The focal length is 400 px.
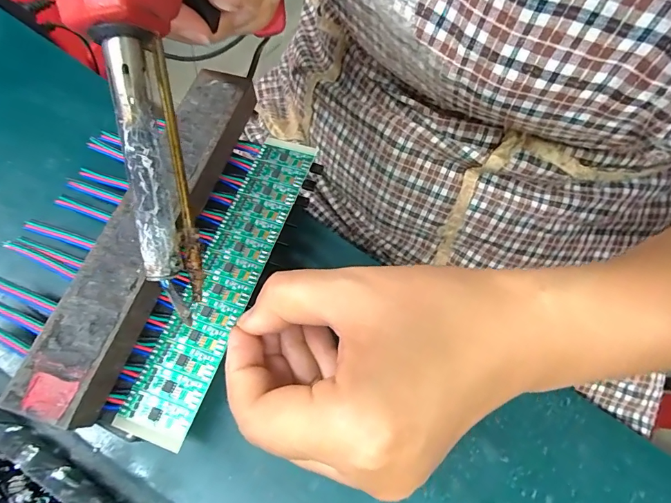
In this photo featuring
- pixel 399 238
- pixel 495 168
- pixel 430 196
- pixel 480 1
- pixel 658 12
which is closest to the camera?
pixel 658 12

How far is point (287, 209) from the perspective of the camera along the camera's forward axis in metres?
0.214

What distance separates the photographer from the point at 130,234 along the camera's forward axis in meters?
0.185

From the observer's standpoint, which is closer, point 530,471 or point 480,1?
point 480,1

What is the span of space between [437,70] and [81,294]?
189 millimetres

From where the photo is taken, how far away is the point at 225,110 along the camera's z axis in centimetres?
21.7

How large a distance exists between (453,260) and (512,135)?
0.331ft

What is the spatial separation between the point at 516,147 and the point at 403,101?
7.6cm

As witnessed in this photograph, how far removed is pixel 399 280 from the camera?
0.487 feet

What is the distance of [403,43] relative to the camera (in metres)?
0.192

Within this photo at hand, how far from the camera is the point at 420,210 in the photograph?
288mm

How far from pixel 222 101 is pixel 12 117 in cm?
14.8

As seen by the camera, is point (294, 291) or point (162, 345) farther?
point (162, 345)

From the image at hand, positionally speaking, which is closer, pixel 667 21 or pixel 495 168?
pixel 667 21

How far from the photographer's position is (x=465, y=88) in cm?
18.3

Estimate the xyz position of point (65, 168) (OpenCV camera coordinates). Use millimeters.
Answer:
(-163, -50, 241)

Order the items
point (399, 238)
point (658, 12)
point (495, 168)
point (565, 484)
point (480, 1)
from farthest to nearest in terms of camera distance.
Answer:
point (399, 238), point (495, 168), point (565, 484), point (480, 1), point (658, 12)

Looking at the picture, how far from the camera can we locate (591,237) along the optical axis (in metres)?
0.281

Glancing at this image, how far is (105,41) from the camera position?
0.134m

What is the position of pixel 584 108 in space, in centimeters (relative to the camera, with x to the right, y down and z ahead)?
(10.3, -5.9, 16.4)

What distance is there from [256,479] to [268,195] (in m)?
0.138

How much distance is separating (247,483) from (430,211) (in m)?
0.201

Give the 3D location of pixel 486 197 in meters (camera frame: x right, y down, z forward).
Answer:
(0.101, -0.036, 0.266)
